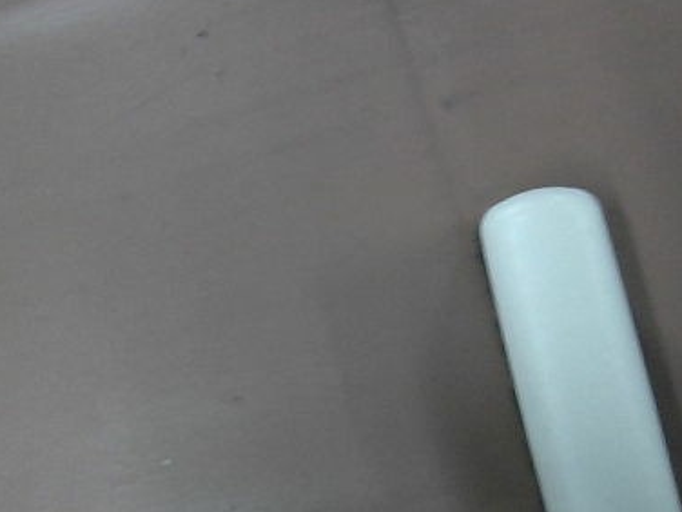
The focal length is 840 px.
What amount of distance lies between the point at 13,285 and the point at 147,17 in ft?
0.400

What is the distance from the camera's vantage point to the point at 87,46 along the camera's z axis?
0.358m

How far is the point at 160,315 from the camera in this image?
1.083 feet

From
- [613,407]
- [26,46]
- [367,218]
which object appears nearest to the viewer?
[613,407]

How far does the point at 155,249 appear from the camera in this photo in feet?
1.102

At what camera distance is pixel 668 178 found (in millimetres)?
318

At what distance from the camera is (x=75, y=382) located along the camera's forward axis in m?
0.328

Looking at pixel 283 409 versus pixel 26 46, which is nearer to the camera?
pixel 283 409

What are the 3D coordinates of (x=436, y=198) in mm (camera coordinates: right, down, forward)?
(37, -22, 327)

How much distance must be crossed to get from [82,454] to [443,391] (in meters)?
0.140

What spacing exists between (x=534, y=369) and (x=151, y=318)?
155mm

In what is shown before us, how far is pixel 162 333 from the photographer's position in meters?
0.328

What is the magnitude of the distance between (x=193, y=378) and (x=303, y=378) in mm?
43

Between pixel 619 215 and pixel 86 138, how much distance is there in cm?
21.3

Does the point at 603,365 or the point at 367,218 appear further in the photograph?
the point at 367,218

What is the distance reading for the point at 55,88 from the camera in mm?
356

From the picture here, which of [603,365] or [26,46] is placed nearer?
[603,365]

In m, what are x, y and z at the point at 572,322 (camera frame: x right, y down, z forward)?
(0.070, 0.020, 0.251)

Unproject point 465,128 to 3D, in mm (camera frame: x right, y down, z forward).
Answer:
(48, -50, 332)

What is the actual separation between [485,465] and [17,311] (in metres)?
0.192

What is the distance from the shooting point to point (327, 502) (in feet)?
1.007

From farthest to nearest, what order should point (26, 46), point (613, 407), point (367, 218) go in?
point (26, 46)
point (367, 218)
point (613, 407)

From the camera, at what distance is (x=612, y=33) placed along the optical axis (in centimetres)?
33.3
